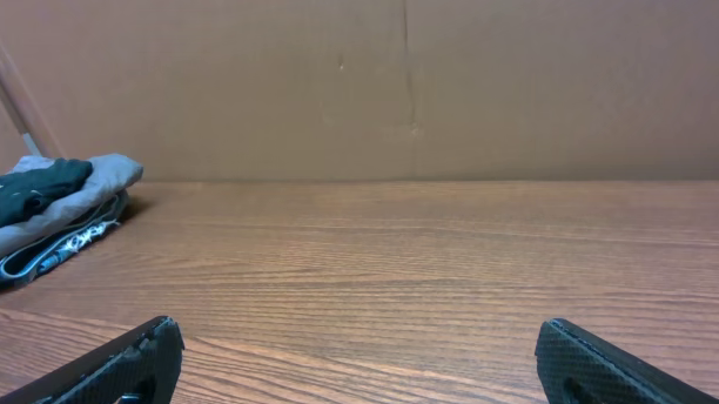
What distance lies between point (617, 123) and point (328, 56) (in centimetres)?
42.0

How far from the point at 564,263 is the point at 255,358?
32.2cm

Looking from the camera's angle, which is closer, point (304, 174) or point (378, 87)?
point (378, 87)

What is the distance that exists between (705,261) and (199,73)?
2.380 ft

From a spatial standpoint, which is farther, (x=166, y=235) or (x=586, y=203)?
(x=166, y=235)

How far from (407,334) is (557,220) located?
0.863 feet

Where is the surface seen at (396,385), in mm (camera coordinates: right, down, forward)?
(29, 142, 295)

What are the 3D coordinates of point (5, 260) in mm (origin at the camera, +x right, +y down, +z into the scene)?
(-446, 73, 475)

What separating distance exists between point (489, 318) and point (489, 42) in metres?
0.362

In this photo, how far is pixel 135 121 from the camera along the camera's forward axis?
73.9 cm

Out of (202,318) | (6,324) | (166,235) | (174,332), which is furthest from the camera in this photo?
(166,235)

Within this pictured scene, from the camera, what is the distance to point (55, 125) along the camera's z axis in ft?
2.649

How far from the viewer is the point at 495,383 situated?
286mm

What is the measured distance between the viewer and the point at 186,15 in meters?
0.594

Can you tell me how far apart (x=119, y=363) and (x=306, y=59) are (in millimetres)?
566

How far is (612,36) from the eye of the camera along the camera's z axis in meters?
0.470

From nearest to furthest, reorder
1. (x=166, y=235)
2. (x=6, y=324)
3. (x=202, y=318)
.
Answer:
(x=202, y=318)
(x=6, y=324)
(x=166, y=235)

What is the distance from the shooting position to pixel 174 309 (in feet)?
1.355

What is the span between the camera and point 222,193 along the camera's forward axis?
27.67 inches

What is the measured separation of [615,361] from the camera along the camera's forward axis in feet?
0.227

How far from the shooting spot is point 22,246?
0.491 m

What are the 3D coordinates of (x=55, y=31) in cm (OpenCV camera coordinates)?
(-55.1, -31.0, 68.0)

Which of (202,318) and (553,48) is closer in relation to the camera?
(202,318)
